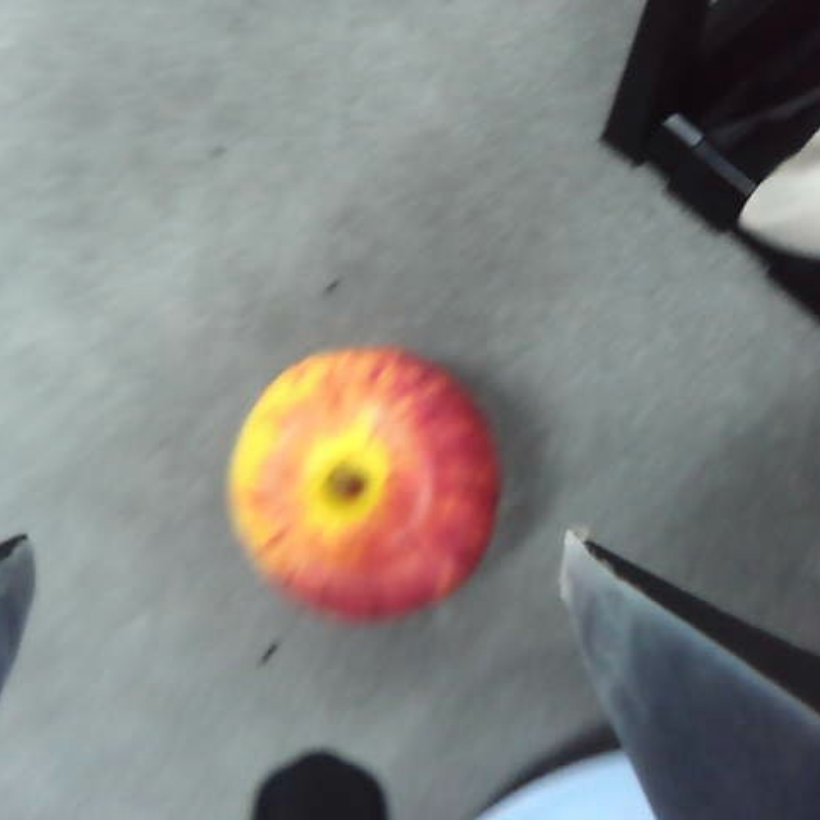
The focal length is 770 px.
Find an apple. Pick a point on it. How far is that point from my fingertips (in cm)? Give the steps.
Where the fingertips would meet: pixel (308, 556), depth ≈ 13.4 cm
Apple: pixel (366, 477), depth ≈ 18.8 cm
Forward = object depth − fingertip depth = 18.8 − 13.4 = 5.4 cm
Right of the fingertips ≈ 1.4 cm
Down from the fingertips ≈ -0.9 cm
Distance = √(forward² + right² + down²) = √(5.4² + 1.4² + (-0.9)²) = 5.7 cm
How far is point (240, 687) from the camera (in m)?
0.239
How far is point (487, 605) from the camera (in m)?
0.231
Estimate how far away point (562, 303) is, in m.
0.251
